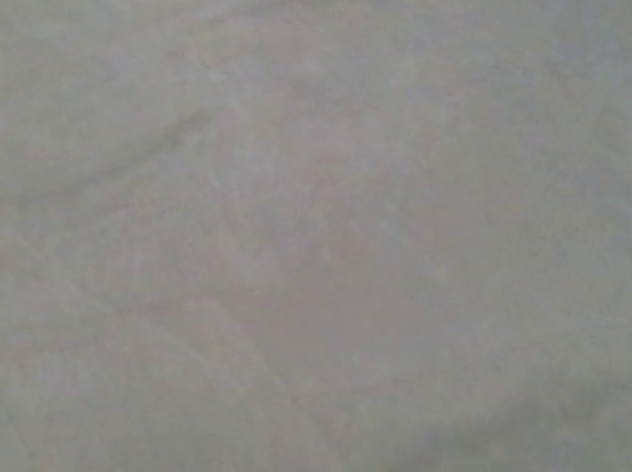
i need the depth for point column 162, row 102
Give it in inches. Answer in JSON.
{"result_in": 9.1}

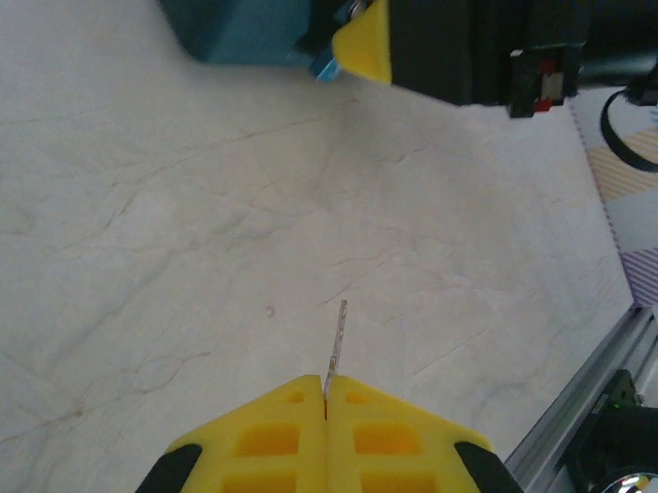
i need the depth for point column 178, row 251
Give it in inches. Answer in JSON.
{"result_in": 7.0}

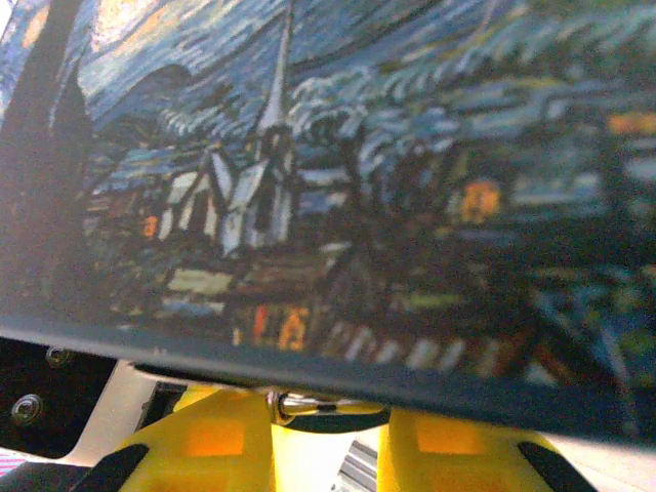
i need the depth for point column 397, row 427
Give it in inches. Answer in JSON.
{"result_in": 2.7}

